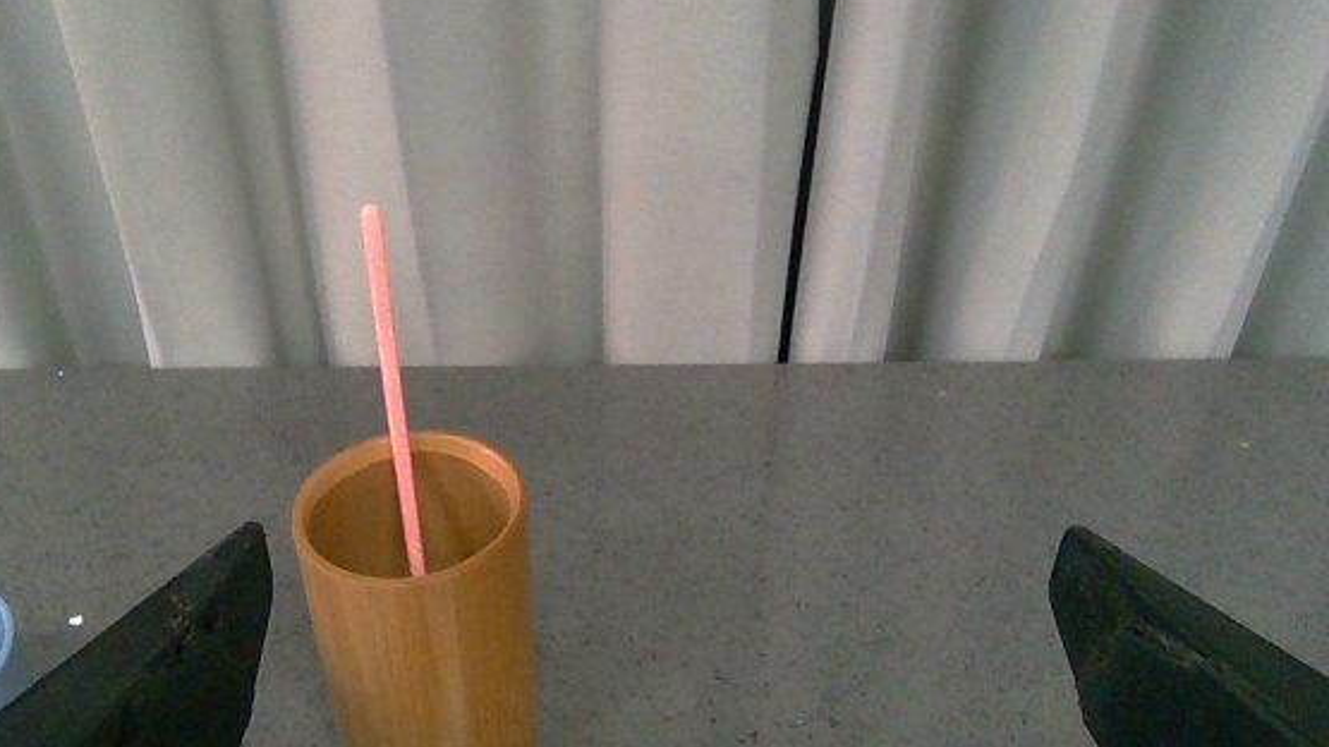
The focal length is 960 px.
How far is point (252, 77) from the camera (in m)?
0.595
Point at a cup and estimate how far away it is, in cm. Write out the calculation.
Pixel: (427, 654)
Opposite edges: (315, 632), (530, 620)
Span in the image = √((530 − 315)² + (632 − 620)²) = 215 px
True span ≈ 7.5 cm
Depth = focal length × true span ÷ span in the image = 960 × 7.5 ÷ 215 = 33.5 cm
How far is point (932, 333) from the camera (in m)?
0.675
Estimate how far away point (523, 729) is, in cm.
36.8
